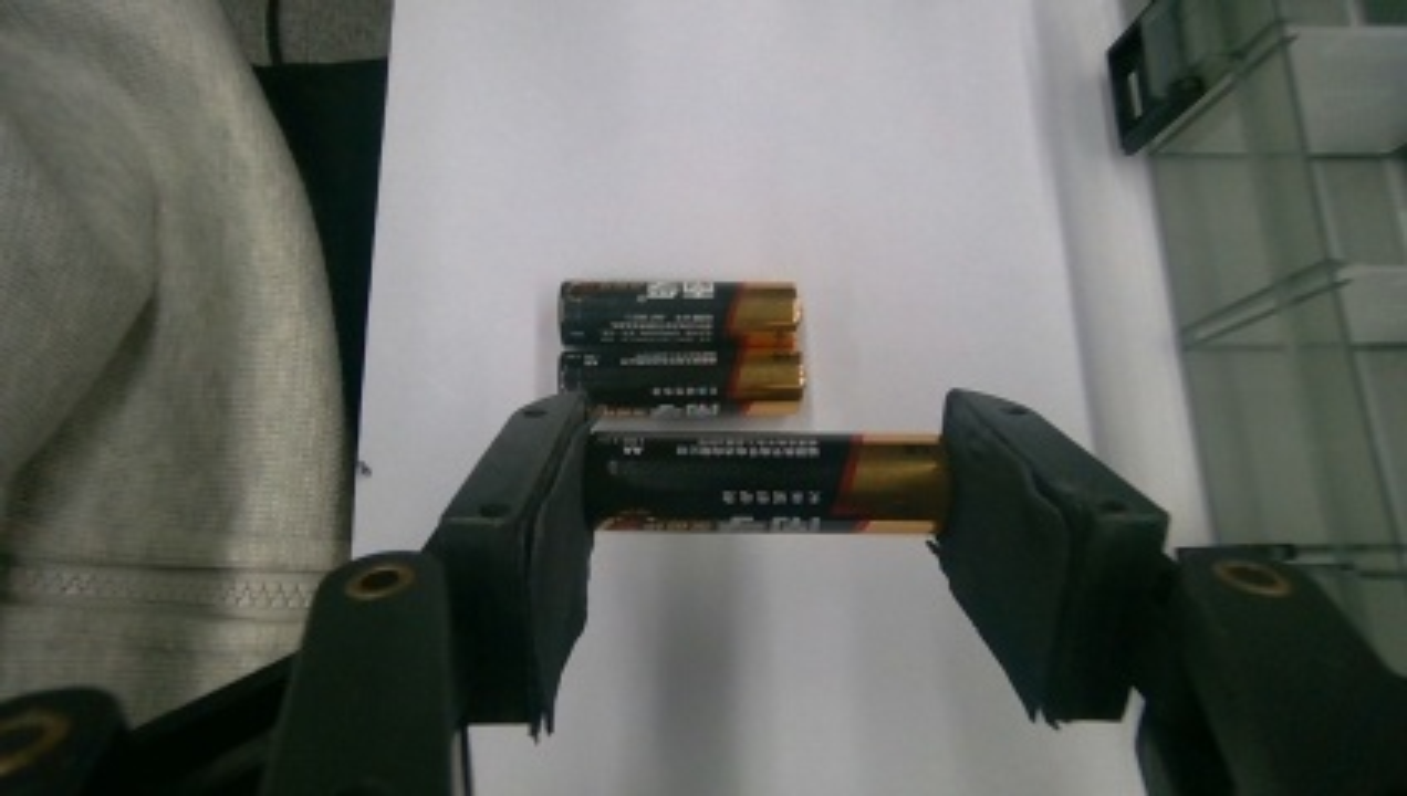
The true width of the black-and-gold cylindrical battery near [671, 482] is 0.01m.
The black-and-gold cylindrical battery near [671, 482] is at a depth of 0.08m.
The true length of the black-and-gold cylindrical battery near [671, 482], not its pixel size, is 0.04m.
